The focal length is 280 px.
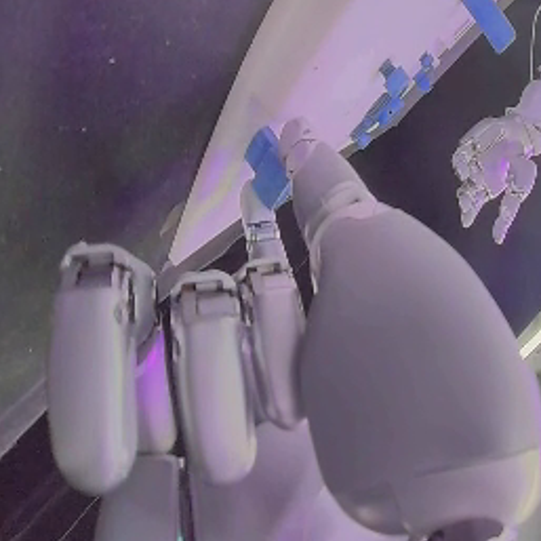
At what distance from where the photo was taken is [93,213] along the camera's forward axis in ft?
0.30

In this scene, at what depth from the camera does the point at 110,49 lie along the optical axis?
5.1cm

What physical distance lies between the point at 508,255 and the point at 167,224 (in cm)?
147.3

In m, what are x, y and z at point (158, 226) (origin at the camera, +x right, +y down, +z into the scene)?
(-0.057, -0.017, 0.141)

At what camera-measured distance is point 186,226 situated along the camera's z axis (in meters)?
0.17

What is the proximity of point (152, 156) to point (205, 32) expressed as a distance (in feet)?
0.14

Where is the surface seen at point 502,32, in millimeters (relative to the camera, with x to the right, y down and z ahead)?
(119, -103, 95)

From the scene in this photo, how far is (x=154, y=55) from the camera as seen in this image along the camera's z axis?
0.06 m

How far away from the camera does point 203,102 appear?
0.09 meters

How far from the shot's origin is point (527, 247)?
38.67 inches

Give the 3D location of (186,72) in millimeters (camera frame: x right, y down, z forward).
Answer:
(-26, -45, 74)

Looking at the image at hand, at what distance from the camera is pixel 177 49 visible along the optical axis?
0.07 meters

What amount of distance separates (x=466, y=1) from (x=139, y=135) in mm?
164

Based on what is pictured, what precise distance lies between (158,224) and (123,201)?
3.7 centimetres

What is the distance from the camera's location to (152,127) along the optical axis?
0.273 ft

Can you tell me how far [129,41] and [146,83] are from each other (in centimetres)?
1.4

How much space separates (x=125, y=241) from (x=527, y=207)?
1.48 m

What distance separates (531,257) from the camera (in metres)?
0.99
